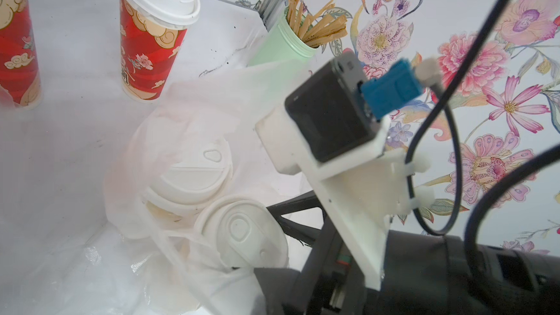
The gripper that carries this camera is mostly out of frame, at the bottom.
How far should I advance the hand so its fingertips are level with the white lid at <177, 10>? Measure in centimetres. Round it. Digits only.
24
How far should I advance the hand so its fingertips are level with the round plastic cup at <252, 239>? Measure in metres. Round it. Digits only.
0.07
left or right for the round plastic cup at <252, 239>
left
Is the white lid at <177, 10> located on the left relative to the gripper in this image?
Yes.
